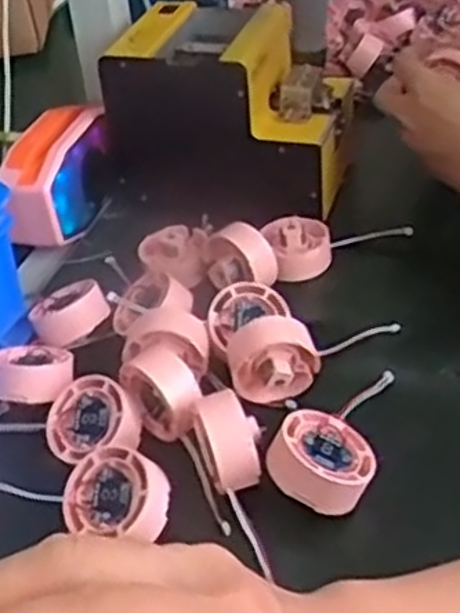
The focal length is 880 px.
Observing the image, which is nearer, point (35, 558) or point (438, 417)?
point (35, 558)

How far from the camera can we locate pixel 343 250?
0.663 m

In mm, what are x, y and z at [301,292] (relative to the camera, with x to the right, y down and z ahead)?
(52, -11, 647)

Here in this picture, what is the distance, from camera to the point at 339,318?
0.615m

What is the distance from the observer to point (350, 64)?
2.874ft

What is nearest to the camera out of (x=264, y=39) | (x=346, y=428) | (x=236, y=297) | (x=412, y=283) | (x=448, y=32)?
(x=346, y=428)

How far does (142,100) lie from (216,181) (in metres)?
0.091

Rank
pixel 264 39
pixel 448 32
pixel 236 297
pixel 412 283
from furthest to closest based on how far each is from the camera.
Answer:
pixel 448 32
pixel 264 39
pixel 412 283
pixel 236 297

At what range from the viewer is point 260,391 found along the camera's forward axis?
0.555 m

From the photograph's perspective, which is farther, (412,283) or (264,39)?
(264,39)

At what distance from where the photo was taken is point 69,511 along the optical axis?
485mm

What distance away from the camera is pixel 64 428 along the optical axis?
20.93 inches

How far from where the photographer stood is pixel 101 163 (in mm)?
742

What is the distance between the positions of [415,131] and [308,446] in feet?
0.864

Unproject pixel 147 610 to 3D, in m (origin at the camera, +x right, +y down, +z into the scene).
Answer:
(-0.022, 0.078, 0.238)

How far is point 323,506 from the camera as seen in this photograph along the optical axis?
1.564ft

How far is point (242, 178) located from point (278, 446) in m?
0.286

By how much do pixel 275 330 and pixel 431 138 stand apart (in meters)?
0.193

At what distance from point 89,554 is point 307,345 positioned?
31.2 centimetres

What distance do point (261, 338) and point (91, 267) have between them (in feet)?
0.664

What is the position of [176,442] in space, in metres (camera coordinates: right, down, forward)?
(-0.033, 0.081, 0.538)

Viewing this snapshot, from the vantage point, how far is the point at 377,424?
0.550 m
